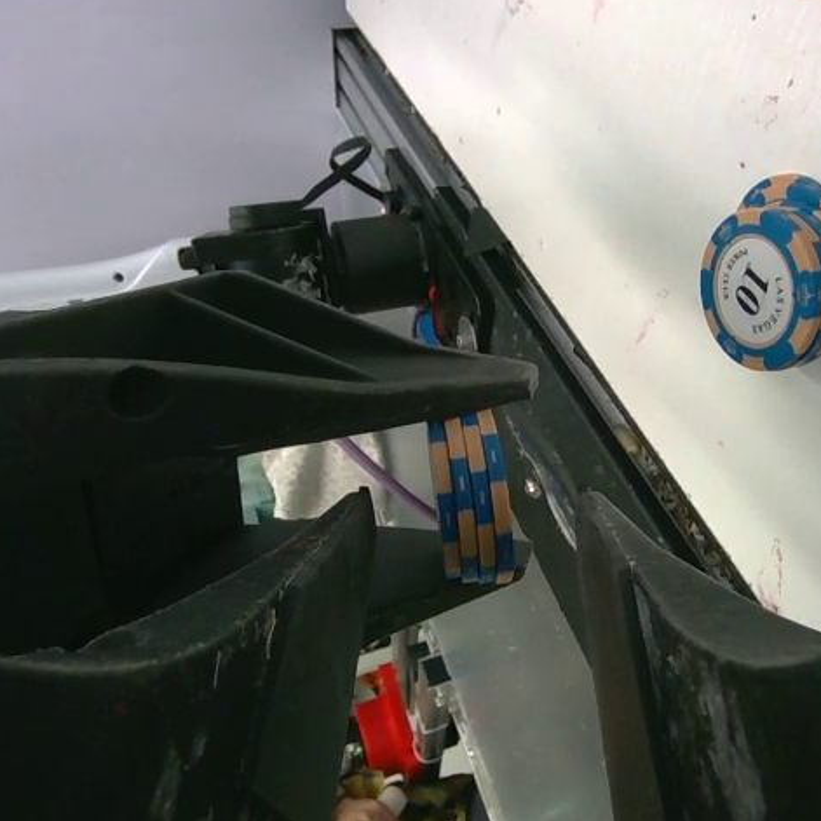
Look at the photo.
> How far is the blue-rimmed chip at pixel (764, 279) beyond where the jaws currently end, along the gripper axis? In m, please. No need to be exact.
0.05
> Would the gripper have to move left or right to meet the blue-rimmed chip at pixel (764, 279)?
right
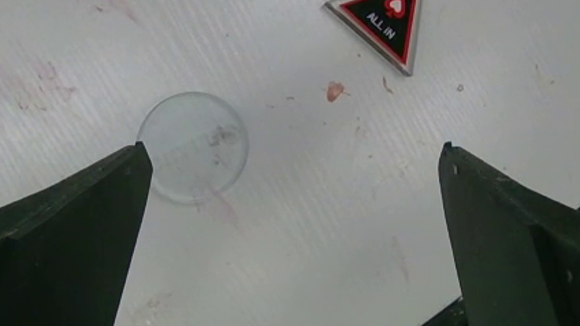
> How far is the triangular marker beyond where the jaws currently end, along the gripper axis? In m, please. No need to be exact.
0.17
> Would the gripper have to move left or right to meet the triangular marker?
right
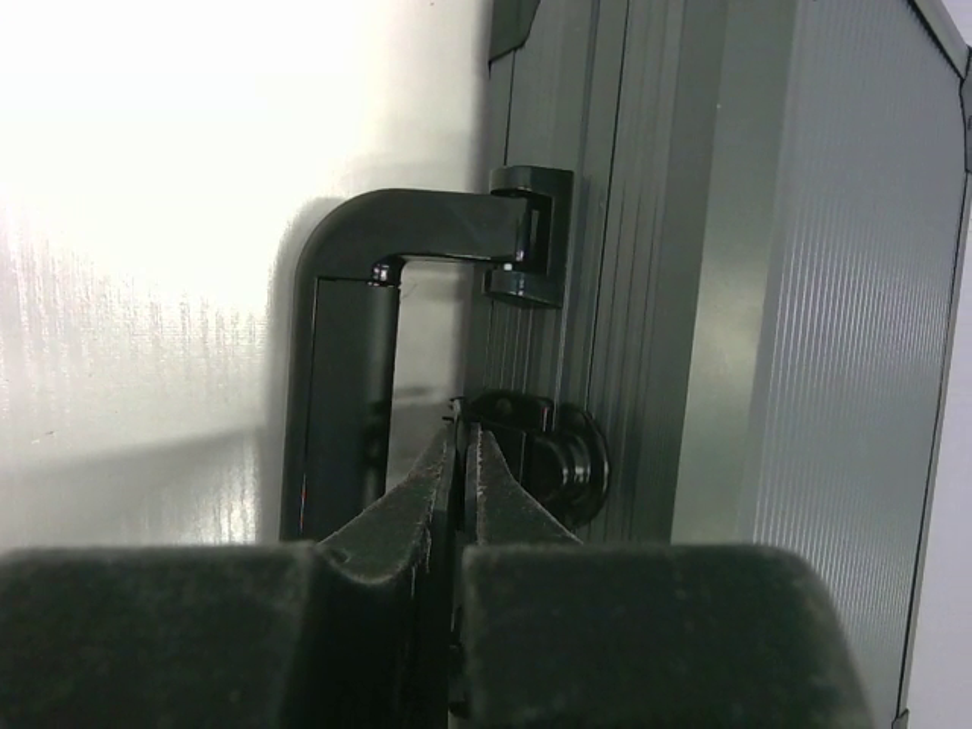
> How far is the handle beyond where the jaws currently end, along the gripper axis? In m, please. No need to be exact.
0.04
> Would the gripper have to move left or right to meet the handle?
left
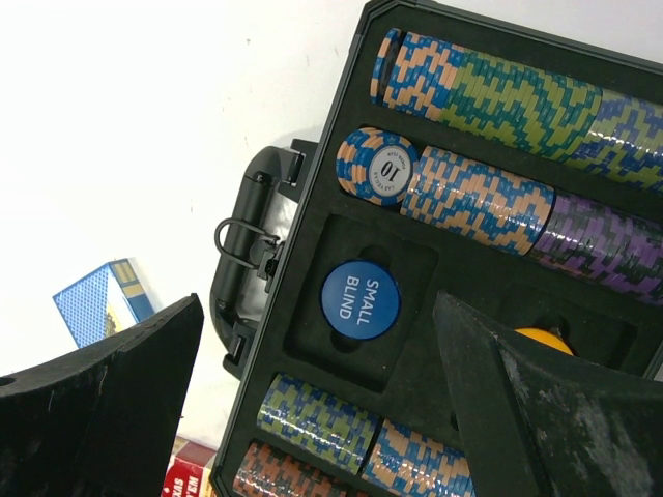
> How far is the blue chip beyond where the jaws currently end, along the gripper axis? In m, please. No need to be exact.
0.06
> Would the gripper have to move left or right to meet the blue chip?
right
